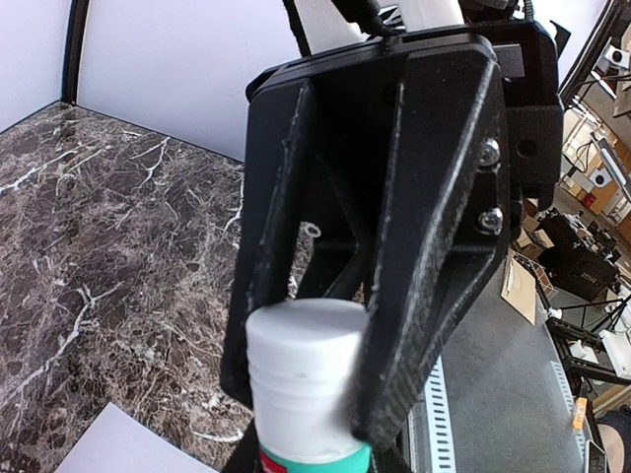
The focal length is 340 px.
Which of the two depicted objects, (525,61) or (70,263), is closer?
(525,61)

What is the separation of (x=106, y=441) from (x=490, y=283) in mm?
727

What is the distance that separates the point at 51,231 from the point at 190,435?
0.997ft

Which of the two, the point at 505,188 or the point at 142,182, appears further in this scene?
the point at 142,182

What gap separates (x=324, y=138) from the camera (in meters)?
0.092

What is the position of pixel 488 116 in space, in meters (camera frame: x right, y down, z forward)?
(0.035, -0.024, 0.057)

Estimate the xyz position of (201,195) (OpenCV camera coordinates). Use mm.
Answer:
(-167, -67, 517)

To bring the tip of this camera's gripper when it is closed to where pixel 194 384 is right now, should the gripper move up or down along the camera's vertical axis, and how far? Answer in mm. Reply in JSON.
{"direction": "down", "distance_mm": 91}

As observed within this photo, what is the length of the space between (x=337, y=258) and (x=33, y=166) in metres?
0.550

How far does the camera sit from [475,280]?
7.6 cm

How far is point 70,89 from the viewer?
23.75 inches

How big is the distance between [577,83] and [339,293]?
750 millimetres

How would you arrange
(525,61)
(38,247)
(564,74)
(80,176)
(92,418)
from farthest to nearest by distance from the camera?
(564,74) → (80,176) → (38,247) → (92,418) → (525,61)

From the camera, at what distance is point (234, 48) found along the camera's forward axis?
566mm

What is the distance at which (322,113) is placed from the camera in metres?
0.091

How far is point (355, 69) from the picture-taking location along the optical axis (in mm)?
77

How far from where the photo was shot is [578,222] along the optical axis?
294.6 centimetres

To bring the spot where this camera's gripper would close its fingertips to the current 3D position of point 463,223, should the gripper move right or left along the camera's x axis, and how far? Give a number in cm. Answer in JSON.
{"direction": "right", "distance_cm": 3.9}

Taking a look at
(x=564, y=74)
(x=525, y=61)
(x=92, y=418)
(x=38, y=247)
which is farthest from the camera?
(x=564, y=74)

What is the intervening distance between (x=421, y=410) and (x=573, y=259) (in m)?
3.245

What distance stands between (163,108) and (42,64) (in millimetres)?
301

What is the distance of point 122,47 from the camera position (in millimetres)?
568

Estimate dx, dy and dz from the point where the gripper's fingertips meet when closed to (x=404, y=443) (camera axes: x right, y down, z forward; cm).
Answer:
(10.8, 18.0, 23.3)

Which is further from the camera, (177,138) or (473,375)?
(177,138)

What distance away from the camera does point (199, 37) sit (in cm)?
55.6

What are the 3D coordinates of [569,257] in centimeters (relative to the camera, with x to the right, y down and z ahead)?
(252.7, 19.0, 258.6)

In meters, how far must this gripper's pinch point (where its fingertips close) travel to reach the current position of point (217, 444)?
0.236
